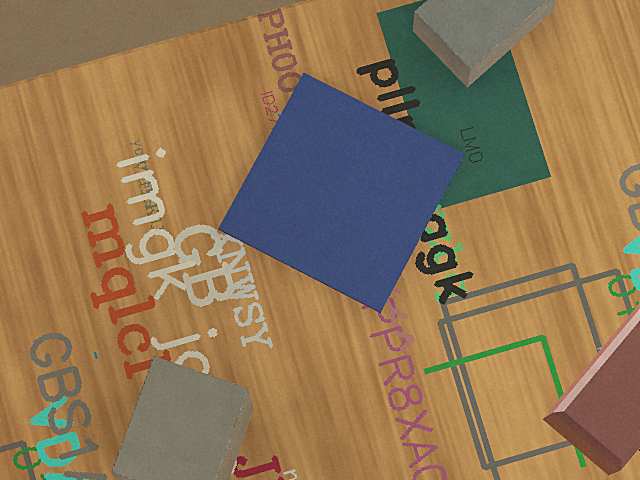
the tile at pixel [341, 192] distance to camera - 1095 mm
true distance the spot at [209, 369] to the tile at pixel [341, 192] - 95 mm
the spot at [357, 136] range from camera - 1100 mm
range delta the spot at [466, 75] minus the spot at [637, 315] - 364 mm
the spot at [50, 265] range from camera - 1091 mm
